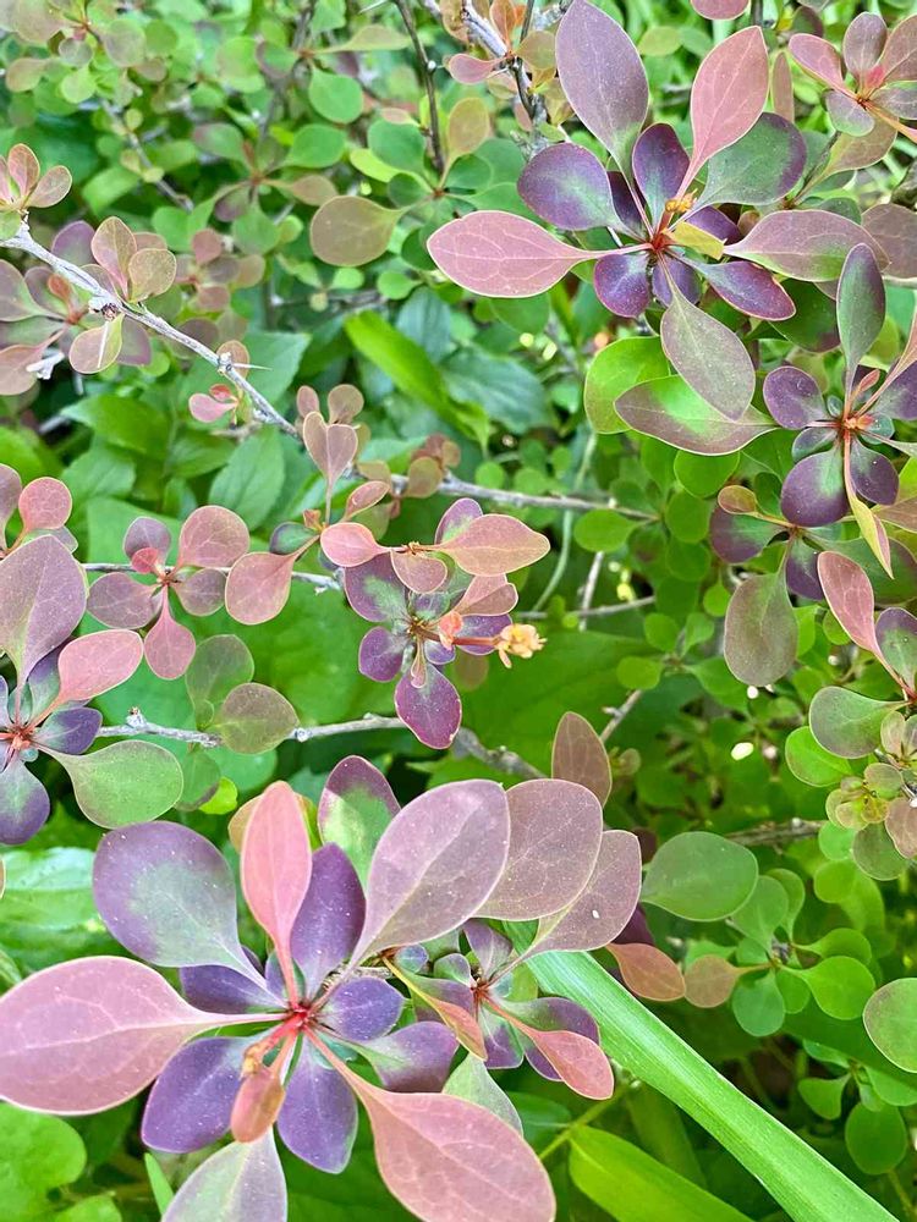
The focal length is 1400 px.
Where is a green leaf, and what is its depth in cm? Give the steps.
Location: (699, 876)
Opposite edges: (643, 881), (757, 871)
Size in pixels = sqrt((757 - 643)^2 + (881 - 871)^2) = 114 px
Actual size: about 2.0 cm
Depth = focal length * actual size / size in pixels = 1400 * 2.0 / 114 = 24.6 cm
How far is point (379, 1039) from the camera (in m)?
0.188
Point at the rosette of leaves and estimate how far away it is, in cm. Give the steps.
Location: (430, 626)
Opposite edges: (421, 741), (455, 501)
Size in pixels = sqrt((455 - 421)^2 + (741 - 501)^2) = 242 px
Actual size: about 3.9 cm
Depth = focal length * actual size / size in pixels = 1400 * 3.9 / 242 = 22.6 cm
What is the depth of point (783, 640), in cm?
23.4
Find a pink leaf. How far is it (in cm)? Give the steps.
Location: (278, 869)
Opposite edges: (275, 783), (290, 996)
Size in pixels = sqrt((290 - 275)^2 + (996 - 783)^2) = 214 px
Actual size: about 2.7 cm
Depth = focal length * actual size / size in pixels = 1400 * 2.7 / 214 = 17.7 cm
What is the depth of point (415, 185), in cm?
28.2
